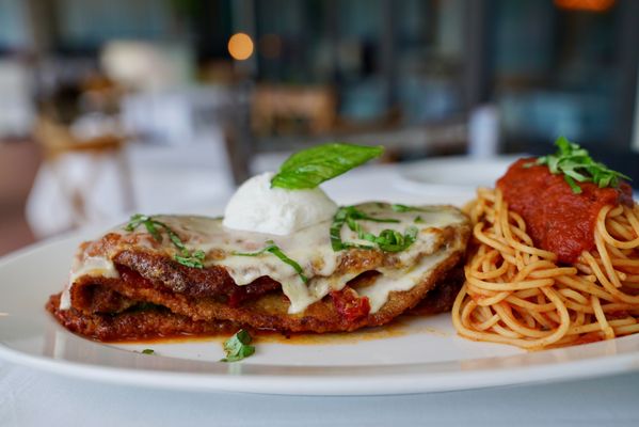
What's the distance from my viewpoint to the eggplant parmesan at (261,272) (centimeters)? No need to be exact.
Looks like 35 cm.
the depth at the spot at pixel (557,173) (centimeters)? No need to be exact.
Looks like 39 cm.
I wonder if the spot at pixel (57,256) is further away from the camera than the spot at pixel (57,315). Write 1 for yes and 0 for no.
1
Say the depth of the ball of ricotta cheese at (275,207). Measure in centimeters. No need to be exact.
Roughly 37 cm.
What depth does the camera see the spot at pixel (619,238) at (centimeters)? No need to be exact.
Roughly 38 cm from the viewpoint.
